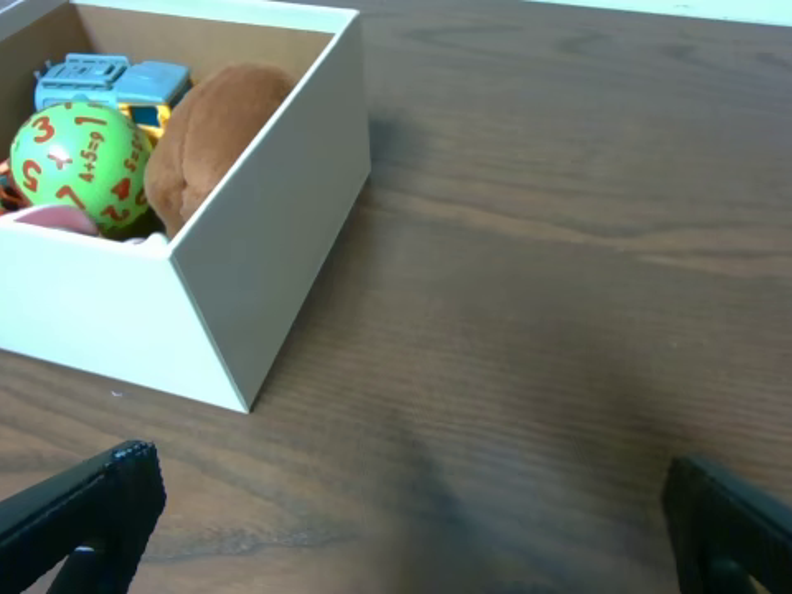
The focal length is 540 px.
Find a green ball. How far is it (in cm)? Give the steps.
Position in the image: (80, 149)
Edge pixels: (68, 204), (107, 107)
Span in the image = sqrt((107 - 68)**2 + (204 - 107)**2) = 105 px
True span ~ 5.2 cm
Distance = focal length * true span / span in the image = 540 * 5.2 / 105 = 26.7 cm
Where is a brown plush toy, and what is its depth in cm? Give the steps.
Position in the image: (220, 116)
Edge pixels: (150, 203), (259, 67)
Span in the image = sqrt((259 - 150)**2 + (203 - 67)**2) = 174 px
True span ~ 8.6 cm
Distance = focal length * true span / span in the image = 540 * 8.6 / 174 = 26.7 cm
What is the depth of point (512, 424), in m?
0.238
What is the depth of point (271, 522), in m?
0.211
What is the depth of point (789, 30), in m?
0.490
